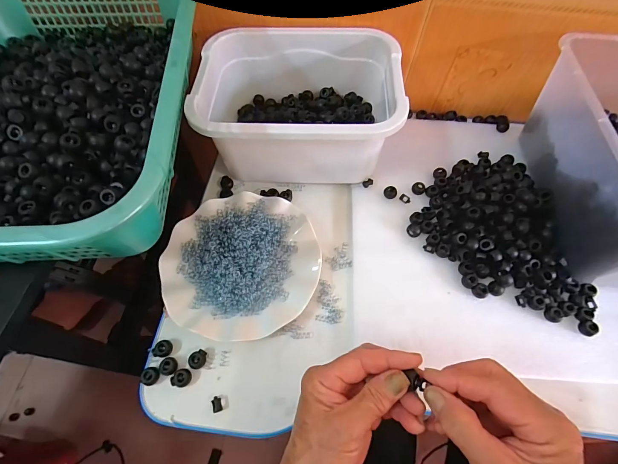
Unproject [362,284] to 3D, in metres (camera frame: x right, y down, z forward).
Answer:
(0.063, 0.063, 0.385)

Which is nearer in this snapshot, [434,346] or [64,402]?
[434,346]

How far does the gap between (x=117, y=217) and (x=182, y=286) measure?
0.182 m

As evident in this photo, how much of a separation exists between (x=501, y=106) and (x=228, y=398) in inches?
22.89

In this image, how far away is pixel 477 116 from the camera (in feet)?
1.746

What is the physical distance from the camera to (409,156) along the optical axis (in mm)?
475

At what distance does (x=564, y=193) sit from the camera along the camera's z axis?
38.9cm

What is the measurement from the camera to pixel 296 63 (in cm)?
46.6

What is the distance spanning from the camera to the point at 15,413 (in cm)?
90.1

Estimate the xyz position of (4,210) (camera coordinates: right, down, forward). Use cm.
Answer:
(-26.1, -1.8, 27.7)

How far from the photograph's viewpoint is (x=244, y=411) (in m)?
0.331

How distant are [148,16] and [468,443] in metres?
0.570

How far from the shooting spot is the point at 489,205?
39.8cm

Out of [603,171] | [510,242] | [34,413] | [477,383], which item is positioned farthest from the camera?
[34,413]

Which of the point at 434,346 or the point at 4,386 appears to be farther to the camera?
the point at 4,386

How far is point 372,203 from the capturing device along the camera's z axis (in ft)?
1.445

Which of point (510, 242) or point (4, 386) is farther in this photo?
point (4, 386)

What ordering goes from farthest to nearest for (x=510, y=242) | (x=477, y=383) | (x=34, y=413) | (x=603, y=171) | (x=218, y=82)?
(x=34, y=413) > (x=218, y=82) > (x=510, y=242) > (x=603, y=171) > (x=477, y=383)

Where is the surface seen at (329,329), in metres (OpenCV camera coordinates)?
(0.023, 0.111, 0.367)

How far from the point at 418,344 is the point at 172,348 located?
0.882 ft

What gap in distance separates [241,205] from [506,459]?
1.157ft

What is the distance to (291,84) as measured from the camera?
492mm

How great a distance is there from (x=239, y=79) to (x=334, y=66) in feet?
0.457
